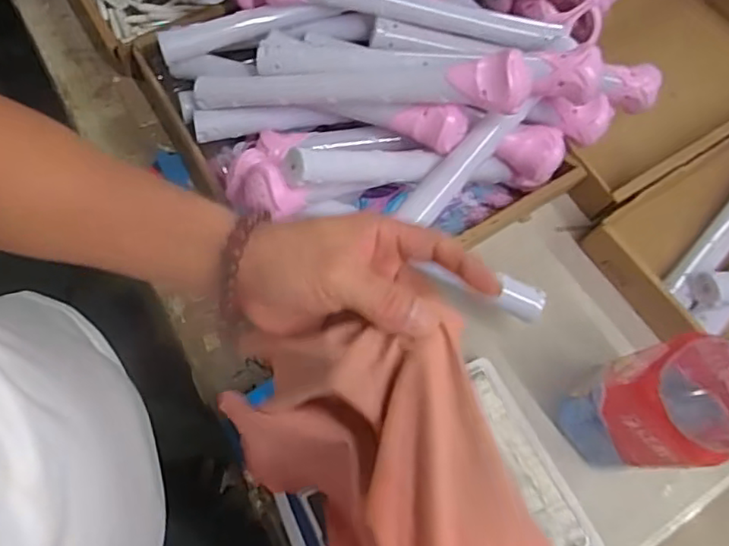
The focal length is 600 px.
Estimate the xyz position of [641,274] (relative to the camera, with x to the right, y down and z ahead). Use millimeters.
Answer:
(266, -4, 635)

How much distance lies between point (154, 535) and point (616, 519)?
1.348 feet

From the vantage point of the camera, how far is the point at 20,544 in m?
0.276

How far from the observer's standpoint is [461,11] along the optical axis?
0.603m

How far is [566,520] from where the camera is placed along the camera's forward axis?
520 mm

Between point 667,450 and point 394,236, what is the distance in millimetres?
298

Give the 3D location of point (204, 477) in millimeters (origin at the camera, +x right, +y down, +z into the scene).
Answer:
(-326, 399, 1231)

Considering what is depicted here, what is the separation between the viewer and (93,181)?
1.019ft

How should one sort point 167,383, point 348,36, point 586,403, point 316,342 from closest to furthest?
1. point 316,342
2. point 586,403
3. point 348,36
4. point 167,383

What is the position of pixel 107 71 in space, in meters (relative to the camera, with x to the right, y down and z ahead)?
(-0.305, -0.239, 0.659)

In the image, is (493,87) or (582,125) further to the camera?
(582,125)

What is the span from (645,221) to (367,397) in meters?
0.485

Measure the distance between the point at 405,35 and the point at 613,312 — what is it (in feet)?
1.172

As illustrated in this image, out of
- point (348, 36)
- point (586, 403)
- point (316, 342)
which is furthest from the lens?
point (348, 36)

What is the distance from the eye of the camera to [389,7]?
592mm

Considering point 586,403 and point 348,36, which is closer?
point 586,403

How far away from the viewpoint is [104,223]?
31.3cm

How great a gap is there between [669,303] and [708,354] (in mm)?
172

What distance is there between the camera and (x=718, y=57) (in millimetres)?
778

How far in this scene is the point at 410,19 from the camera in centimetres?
60.0

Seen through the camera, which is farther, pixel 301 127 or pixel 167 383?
pixel 167 383

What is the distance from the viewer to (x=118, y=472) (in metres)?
0.386

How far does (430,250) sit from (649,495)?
0.417 meters
